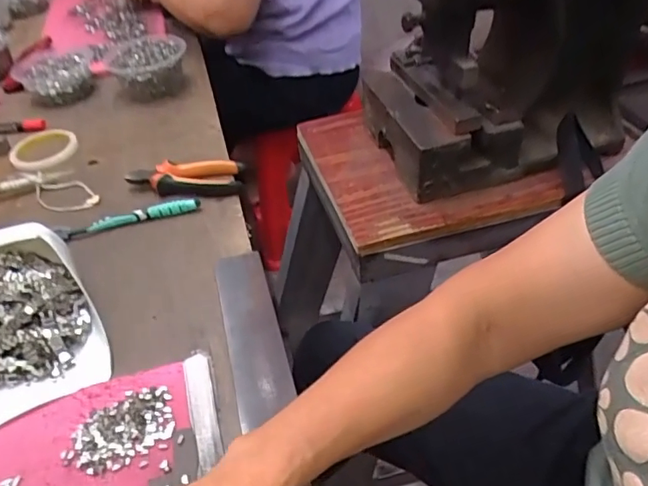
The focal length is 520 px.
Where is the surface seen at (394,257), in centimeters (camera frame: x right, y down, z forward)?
(8.3, 1.7, 63.8)

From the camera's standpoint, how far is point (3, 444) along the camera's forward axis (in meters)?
0.399

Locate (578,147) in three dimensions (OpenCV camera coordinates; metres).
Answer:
(0.314, -0.119, 0.675)

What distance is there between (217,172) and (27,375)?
33.4cm

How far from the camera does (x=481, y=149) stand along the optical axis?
0.635m

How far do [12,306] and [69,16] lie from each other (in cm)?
98.8

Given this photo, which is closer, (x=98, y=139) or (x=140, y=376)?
(x=140, y=376)

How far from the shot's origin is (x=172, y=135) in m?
0.781

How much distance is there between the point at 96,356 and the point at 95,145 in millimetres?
406

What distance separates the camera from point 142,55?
2.721 ft

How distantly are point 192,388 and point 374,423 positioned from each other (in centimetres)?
16.4

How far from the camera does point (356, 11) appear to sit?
1180 millimetres

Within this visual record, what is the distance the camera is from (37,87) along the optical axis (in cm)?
84.9

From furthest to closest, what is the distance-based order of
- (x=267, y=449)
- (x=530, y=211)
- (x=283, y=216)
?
(x=283, y=216)
(x=530, y=211)
(x=267, y=449)

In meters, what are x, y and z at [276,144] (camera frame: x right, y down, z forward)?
(-0.122, -0.252, 1.333)

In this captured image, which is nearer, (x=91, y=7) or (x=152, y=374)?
(x=152, y=374)

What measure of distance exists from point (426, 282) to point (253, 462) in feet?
1.356

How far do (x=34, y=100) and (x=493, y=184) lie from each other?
76.9 cm

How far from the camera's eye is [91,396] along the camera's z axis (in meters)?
0.428

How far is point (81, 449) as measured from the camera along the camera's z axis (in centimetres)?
38.9

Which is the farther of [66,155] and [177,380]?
[66,155]

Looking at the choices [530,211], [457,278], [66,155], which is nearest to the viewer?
[457,278]

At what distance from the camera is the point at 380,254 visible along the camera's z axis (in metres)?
0.630
